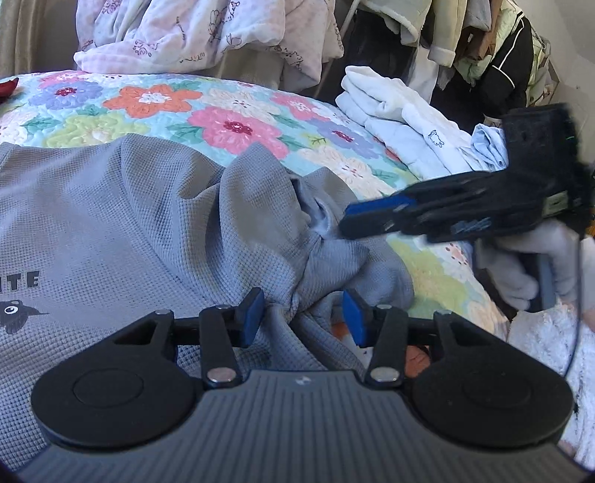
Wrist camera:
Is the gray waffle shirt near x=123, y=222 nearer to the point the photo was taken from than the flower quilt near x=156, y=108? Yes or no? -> Yes.
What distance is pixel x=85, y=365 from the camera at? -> 0.049 meters.
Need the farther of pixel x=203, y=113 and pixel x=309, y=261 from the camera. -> Pixel x=203, y=113.
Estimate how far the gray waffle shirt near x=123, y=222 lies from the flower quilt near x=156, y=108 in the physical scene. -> 0.293 meters.
